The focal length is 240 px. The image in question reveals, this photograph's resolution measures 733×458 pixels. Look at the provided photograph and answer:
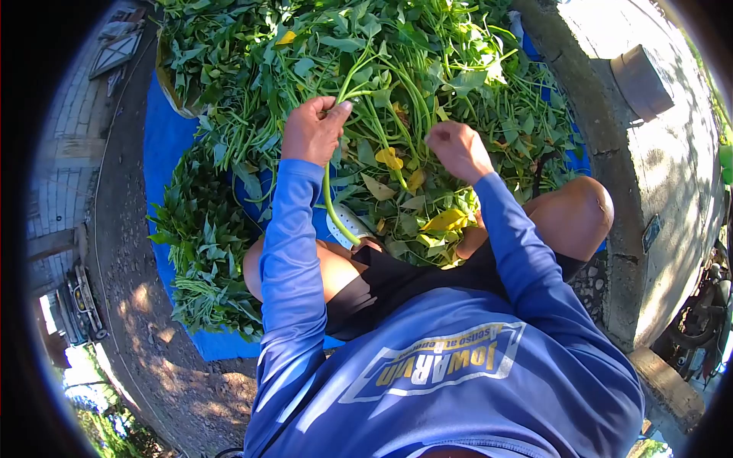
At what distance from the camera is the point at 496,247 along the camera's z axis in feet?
1.17

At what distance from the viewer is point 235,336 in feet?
2.75

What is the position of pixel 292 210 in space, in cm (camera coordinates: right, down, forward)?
(-11.9, -3.1, 27.4)

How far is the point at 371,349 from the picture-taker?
259 millimetres

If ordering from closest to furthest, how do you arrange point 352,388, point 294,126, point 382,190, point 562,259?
1. point 352,388
2. point 294,126
3. point 562,259
4. point 382,190

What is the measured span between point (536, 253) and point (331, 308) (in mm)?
361

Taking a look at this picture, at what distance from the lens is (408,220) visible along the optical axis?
68.6cm

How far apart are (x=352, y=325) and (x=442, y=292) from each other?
20.2 centimetres

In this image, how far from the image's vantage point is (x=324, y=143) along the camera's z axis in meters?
0.28

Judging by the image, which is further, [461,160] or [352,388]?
[461,160]

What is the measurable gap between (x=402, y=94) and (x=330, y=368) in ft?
1.80

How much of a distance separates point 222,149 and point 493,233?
84.5cm

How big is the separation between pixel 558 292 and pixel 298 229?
37.4 centimetres

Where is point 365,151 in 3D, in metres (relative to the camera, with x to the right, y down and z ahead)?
(-0.058, -0.215, 0.569)

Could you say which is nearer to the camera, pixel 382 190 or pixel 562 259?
pixel 562 259

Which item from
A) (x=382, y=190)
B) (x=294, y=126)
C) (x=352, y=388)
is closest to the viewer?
(x=352, y=388)

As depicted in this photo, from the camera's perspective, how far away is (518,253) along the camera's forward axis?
12.58 inches

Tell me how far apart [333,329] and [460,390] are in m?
0.31

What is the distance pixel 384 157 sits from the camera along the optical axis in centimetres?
54.4

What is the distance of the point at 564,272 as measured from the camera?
1.092 feet

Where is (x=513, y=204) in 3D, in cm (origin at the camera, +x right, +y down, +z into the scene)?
(19.2, -4.8, 32.3)

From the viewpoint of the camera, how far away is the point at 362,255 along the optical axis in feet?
1.74
